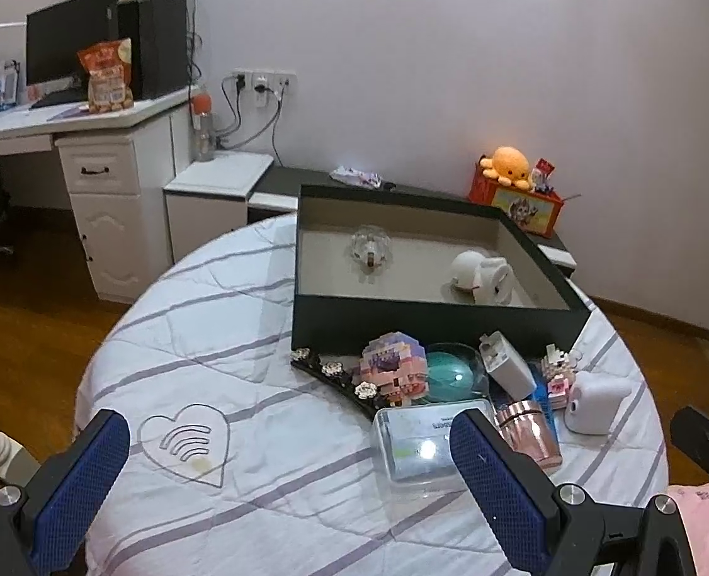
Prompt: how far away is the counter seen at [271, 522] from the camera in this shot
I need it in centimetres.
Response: Approx. 19.6 cm

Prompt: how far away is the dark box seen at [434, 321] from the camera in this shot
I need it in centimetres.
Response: Approx. 30.4 cm

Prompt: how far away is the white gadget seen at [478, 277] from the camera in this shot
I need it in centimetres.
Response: Approx. 37.4 cm

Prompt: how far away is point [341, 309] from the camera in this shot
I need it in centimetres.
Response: Approx. 28.8 cm

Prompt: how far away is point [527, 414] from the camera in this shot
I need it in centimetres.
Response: Approx. 25.3 cm

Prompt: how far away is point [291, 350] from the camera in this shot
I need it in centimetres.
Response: Approx. 31.0 cm

